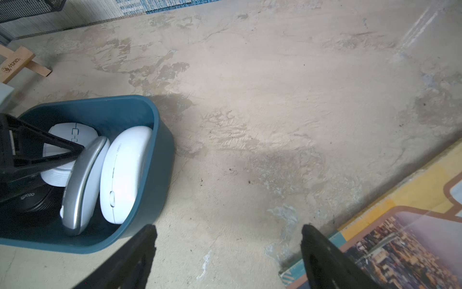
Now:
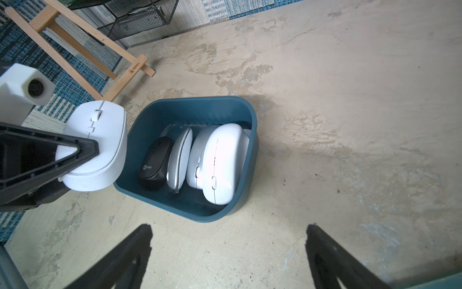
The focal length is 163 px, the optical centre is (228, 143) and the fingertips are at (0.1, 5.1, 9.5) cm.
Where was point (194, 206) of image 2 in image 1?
[99, 231]
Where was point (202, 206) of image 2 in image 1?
[109, 229]
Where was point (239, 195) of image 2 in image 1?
[136, 210]
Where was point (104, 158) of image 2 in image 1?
out of view
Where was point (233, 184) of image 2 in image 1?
[136, 196]
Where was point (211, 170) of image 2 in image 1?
[110, 184]
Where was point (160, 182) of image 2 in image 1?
[49, 211]
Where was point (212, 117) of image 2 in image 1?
[119, 120]
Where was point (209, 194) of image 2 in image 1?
[107, 214]
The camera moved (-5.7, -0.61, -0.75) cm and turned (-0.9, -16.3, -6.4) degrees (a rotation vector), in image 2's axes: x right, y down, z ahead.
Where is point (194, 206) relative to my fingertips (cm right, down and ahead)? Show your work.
Same point in image 1: (99, 231)
Lens distortion: small
With the camera's turn undone = (99, 231) rotated by (0.9, 16.3, 6.4) degrees = (156, 204)
Shift in x = 156 - 194 = -38 px
Pixels from centre = 156 - 228 = -72 px
Depth = (focal length · move right - pixels from centre · move ahead) / shift = (163 · (-5.7) - (-72) · (-0.75)) / (-38) = (-929.1 - 54) / (-38) = -983.1 / (-38) = 25.9 cm
Right of the camera ≈ -5.4 cm
Down from the camera ≈ 9.3 cm
Offset = (right, down, depth) - fingertips = (-5.4, 9.3, 25.9) - (0.1, 5.1, 9.5) = (-5.5, 4.2, 16.4) cm
Is that point where the fingertips would close? no
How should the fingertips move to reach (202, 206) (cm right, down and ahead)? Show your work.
Same point in image 1: (109, 229)
Lens distortion: small
With the camera's turn undone = (109, 229) rotated by (0.9, 16.3, 6.4) degrees = (163, 204)
Shift in x = 163 - 202 = -39 px
Pixels from centre = 163 - 228 = -65 px
Depth = (focal length · move right - pixels from centre · move ahead) / shift = (163 · (-5.7) - (-65) · (-0.75)) / (-39) = (-929.1 - 48.75) / (-39) = -977.85 / (-39) = 25.1 cm
Right of the camera ≈ -4.0 cm
Down from the camera ≈ 9.1 cm
Offset = (right, down, depth) - fingertips = (-4.0, 9.1, 25.1) - (0.1, 5.1, 9.5) = (-4.1, 4.0, 15.6) cm
Is that point where the fingertips would close? no
